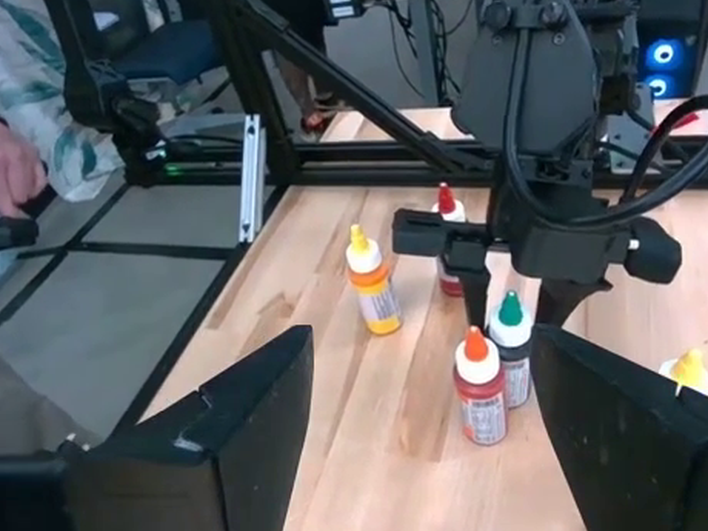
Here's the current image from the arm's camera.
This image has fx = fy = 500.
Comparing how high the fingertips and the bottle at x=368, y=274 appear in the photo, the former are lower.
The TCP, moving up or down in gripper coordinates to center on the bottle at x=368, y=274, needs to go 9.7 cm down.
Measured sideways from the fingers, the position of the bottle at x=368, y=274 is 2.5 cm left.
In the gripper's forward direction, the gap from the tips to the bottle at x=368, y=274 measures 28.9 cm.
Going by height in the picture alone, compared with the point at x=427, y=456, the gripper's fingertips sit higher.
